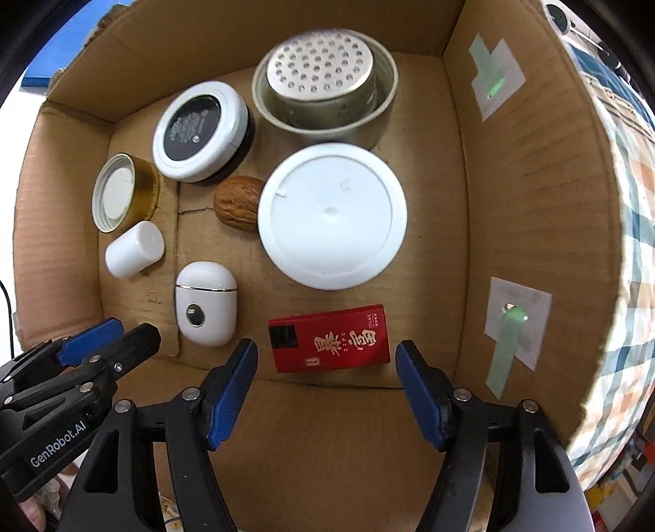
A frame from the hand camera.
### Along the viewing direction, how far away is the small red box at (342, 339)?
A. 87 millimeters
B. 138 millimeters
B

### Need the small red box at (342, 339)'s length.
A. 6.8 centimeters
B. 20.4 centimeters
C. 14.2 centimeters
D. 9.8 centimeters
A

